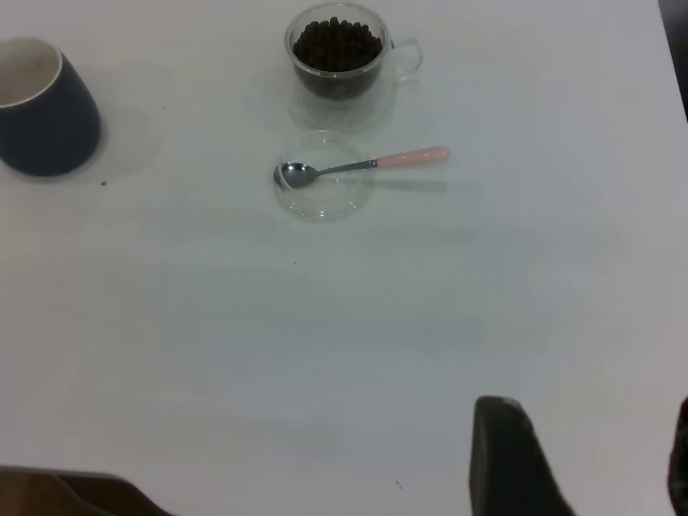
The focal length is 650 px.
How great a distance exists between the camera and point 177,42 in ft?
2.125

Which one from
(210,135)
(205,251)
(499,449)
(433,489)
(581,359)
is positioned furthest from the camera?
(210,135)

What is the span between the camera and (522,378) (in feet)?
1.569

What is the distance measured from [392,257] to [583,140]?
0.680ft

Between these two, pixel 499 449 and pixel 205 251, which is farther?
pixel 205 251

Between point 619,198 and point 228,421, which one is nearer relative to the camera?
point 228,421

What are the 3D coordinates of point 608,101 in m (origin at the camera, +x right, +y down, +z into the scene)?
(0.247, -0.148, 0.601)

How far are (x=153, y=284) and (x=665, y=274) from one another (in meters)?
0.403

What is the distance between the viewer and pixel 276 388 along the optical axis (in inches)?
18.80

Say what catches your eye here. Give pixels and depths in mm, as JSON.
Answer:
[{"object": "spoon", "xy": [361, 167], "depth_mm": 569}]

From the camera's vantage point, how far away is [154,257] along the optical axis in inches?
20.94

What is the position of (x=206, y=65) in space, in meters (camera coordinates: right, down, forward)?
(-0.126, -0.191, 0.633)

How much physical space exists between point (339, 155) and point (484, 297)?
0.180m

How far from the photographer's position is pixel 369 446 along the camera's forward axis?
0.457 meters

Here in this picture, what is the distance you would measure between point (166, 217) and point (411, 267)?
0.209 metres

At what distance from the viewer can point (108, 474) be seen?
452 millimetres

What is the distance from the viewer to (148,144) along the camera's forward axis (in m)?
0.587

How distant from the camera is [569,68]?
62.2cm
